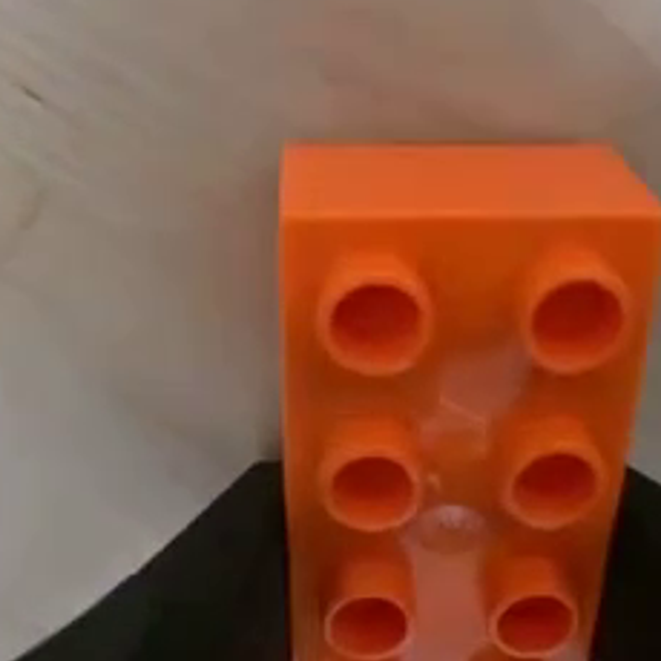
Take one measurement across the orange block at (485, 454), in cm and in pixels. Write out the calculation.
True size: about 3.1 cm
Edges: (286, 453), (622, 456)
Size in pixels = sqrt((622 - 286)^2 + (456 - 453)^2) = 336 px
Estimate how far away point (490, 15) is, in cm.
9.0
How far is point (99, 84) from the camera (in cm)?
9.4
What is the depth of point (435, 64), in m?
0.092
